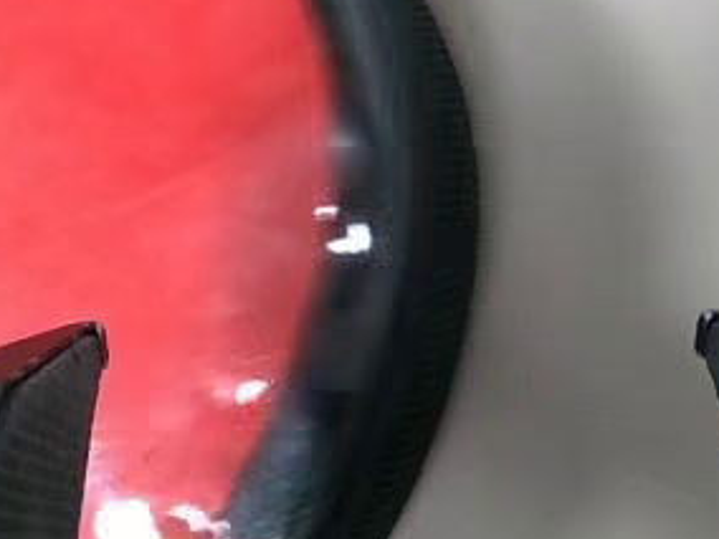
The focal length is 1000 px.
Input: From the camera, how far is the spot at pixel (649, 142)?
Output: 5.1 inches
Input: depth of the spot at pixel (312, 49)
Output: 5.3 inches
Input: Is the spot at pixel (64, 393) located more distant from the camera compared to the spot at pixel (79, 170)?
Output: no
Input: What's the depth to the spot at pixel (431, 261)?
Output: 4.9 inches
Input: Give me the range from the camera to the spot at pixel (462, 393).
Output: 5.3 inches
